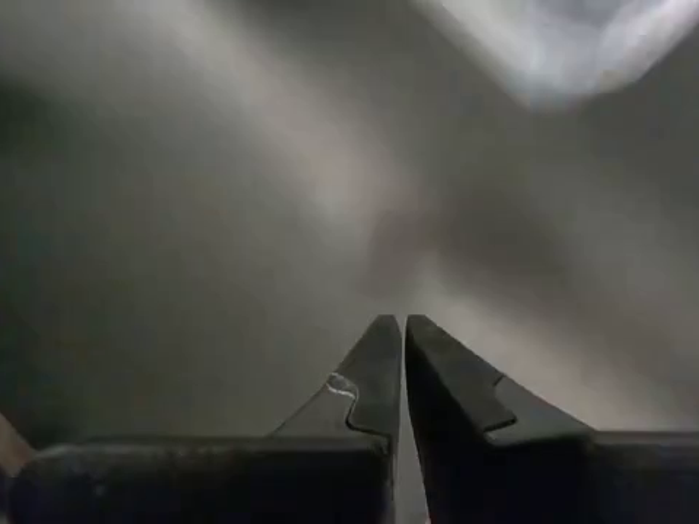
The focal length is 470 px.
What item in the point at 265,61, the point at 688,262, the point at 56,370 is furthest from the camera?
the point at 56,370

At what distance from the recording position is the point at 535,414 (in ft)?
0.202

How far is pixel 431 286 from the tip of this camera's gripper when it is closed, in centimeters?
17.4

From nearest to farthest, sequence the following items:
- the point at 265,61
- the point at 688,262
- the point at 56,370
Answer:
the point at 688,262
the point at 265,61
the point at 56,370

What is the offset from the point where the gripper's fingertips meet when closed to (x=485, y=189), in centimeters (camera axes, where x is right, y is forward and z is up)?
(6.4, 15.6, 5.9)

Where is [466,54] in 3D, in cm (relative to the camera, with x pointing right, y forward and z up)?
(6.6, 25.8, 11.7)

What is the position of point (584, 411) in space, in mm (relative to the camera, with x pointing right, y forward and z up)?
(134, 261, -85)

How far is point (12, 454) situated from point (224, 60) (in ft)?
1.144

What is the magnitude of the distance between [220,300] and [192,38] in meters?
0.173

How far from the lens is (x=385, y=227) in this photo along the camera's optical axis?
0.930 ft

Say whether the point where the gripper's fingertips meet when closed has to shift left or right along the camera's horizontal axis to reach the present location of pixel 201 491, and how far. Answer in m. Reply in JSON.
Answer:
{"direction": "left", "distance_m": 0.024}

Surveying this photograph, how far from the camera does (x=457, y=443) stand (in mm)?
68

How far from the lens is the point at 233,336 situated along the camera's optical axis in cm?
32.0

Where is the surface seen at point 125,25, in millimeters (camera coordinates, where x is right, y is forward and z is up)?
(-151, 316, 161)

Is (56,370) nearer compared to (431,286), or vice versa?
(431,286)

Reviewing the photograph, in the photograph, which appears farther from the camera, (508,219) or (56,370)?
(56,370)

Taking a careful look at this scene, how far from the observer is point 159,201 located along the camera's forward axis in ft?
1.059

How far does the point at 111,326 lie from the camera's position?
0.343 metres

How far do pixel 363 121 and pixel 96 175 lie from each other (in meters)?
0.196

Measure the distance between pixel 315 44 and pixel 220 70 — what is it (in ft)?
0.214

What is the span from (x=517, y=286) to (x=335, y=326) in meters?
0.114

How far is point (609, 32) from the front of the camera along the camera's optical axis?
0.237 meters

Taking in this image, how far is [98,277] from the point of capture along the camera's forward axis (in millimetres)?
342

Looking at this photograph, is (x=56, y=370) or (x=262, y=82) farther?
(x=56, y=370)

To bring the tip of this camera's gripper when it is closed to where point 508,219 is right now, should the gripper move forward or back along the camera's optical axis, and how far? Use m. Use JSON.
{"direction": "forward", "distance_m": 0.154}

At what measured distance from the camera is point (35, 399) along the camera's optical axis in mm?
369

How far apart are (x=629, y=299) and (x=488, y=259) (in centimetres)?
7.8
